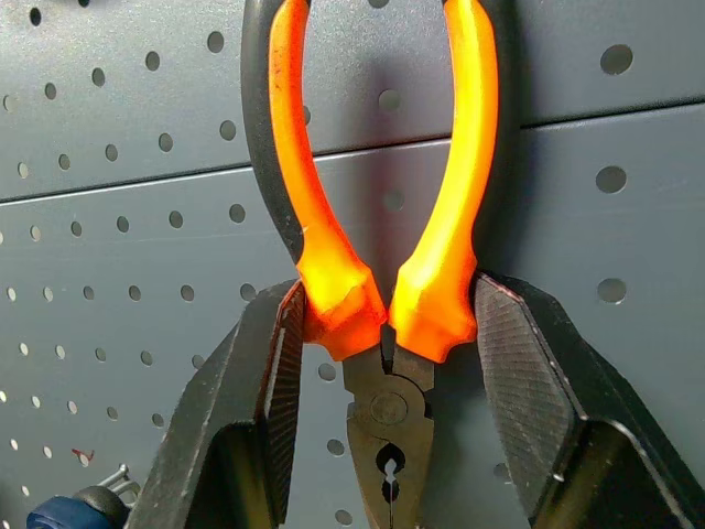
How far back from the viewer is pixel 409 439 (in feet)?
0.346

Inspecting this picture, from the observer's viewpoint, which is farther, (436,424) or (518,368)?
(436,424)

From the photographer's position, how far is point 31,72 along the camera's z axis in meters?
0.154

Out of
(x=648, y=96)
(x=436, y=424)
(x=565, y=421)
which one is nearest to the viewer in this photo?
(x=565, y=421)

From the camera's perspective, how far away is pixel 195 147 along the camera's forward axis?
13.3 cm

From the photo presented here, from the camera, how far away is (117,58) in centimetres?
13.8

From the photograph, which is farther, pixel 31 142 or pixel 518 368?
pixel 31 142

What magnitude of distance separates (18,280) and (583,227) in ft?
0.685

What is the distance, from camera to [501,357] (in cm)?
8.3

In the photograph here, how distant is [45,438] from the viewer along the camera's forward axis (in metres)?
0.195

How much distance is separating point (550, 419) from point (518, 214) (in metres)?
0.050

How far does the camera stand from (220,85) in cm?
12.5

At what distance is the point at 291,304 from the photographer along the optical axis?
0.277ft

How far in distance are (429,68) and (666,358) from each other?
0.087 metres

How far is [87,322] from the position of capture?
167mm

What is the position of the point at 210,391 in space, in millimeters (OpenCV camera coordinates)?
(-20, 19, 65)

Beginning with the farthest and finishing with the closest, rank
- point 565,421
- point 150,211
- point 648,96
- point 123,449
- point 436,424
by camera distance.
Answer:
point 123,449 → point 150,211 → point 436,424 → point 648,96 → point 565,421

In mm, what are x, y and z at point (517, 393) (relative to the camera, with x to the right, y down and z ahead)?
(30, 22, 75)

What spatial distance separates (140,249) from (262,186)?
0.080 meters

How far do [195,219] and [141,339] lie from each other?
0.053 meters

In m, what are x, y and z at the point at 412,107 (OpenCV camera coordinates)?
(0.016, -0.038, 0.105)

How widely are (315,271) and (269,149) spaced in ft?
0.088

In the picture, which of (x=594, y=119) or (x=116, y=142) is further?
(x=116, y=142)
